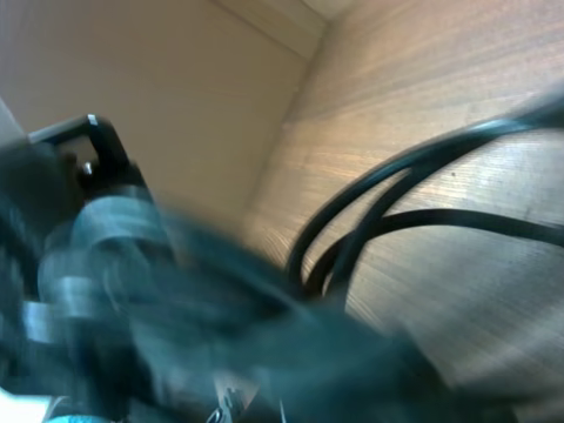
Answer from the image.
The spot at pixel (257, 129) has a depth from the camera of 90.8 centimeters.
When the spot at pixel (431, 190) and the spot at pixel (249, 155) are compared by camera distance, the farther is the spot at pixel (249, 155).
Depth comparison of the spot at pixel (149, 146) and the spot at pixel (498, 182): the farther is the spot at pixel (149, 146).
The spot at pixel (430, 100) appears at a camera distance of 41.2 centimeters.
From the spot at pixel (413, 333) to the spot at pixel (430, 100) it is 25.4 centimeters.
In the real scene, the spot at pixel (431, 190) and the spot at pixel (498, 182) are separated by 7.4 centimeters, point to point.
